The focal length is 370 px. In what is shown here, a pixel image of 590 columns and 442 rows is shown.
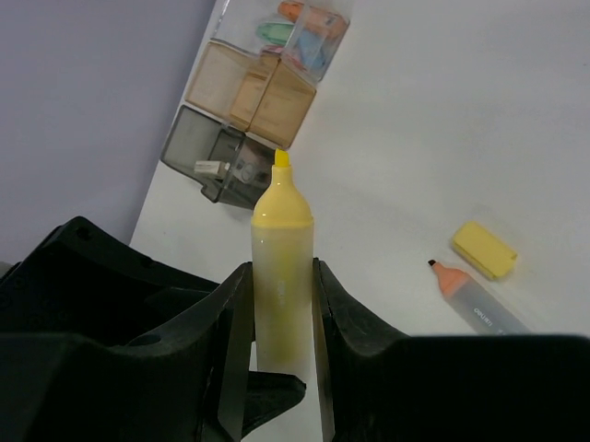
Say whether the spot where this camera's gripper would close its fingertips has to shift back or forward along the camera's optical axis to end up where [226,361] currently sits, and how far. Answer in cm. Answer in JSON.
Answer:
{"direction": "back", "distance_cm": 6.7}

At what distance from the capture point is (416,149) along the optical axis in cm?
30.7

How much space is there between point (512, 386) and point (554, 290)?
240 millimetres

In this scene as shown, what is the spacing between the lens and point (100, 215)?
0.622 metres

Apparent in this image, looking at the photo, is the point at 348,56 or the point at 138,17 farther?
the point at 138,17

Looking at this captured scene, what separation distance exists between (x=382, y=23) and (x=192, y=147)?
284 mm

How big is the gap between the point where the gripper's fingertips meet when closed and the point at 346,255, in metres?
0.191

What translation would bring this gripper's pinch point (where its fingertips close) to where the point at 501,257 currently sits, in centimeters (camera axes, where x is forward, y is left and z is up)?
(8.5, -13.7, -0.3)

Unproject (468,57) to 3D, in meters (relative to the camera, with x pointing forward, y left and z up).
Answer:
(0.292, -0.139, 0.135)

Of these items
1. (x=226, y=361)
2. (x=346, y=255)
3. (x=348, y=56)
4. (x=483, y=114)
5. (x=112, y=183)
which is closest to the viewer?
(x=226, y=361)

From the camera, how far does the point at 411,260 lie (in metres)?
0.290

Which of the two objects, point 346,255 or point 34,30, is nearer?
point 346,255

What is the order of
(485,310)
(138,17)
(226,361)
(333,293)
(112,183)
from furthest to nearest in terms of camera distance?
(112,183) → (138,17) → (485,310) → (333,293) → (226,361)

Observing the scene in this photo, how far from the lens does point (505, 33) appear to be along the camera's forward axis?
27.6cm

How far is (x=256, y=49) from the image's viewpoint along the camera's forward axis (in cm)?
48.8

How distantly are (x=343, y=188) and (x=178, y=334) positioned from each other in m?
0.287

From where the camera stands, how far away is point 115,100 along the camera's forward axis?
57.8cm

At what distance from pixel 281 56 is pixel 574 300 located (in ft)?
1.006

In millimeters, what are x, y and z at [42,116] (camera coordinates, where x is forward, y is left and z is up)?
(524, 369, 156)

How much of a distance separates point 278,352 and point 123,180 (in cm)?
57.4

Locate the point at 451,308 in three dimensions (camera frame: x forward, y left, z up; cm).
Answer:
(26.3, -11.2, -6.2)

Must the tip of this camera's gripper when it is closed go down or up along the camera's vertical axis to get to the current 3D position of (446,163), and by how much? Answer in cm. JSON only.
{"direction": "up", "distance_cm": 6.7}

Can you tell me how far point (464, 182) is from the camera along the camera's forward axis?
0.275 m

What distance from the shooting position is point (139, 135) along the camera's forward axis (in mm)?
620

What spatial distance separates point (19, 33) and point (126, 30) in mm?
138

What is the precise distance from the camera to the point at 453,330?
0.259 m
